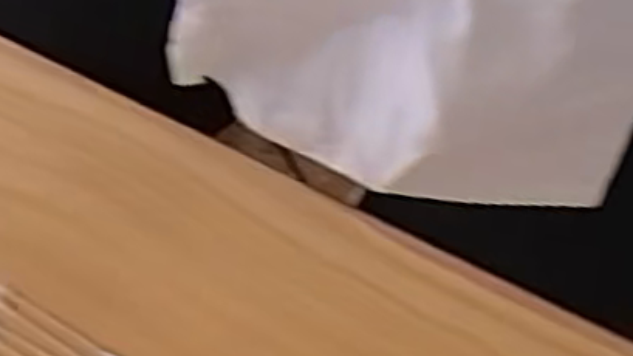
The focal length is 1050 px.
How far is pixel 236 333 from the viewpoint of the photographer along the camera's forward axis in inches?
17.80

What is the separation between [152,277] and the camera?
456mm

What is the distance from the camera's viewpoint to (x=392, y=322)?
1.476 feet

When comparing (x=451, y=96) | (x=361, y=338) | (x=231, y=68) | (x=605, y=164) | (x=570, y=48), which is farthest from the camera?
(x=361, y=338)

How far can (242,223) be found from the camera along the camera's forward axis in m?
0.463

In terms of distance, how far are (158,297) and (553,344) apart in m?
0.168

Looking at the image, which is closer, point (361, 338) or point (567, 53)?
point (567, 53)

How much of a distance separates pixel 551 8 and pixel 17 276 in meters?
0.314

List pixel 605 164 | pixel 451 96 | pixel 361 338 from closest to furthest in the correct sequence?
1. pixel 451 96
2. pixel 605 164
3. pixel 361 338

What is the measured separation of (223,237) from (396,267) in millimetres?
76

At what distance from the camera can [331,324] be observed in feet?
1.486

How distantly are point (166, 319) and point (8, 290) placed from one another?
0.072 m

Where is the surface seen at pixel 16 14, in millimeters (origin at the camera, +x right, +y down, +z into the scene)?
(-148, -81, 541)

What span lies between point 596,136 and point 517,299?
0.133 metres

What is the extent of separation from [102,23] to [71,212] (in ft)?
0.369

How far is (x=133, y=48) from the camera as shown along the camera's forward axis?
545 millimetres

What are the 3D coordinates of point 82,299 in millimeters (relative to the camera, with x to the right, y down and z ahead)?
(-99, 52, 458)

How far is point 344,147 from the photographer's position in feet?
1.279

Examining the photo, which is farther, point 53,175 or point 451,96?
point 53,175

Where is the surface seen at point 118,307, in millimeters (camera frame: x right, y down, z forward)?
(-83, 55, 453)

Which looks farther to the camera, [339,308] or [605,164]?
[339,308]

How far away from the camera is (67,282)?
0.463 metres

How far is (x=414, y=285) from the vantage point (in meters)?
0.452
